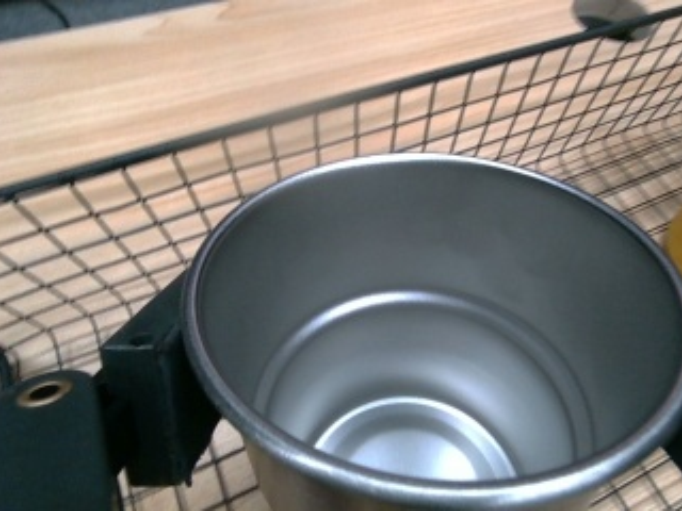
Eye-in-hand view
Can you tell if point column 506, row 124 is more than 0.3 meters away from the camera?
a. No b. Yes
a

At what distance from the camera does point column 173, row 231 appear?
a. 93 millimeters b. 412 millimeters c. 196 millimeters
c

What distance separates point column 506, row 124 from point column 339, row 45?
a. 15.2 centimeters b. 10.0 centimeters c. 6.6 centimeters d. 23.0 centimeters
b

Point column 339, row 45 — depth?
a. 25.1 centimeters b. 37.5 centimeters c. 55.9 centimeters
a

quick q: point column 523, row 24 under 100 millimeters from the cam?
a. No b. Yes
a

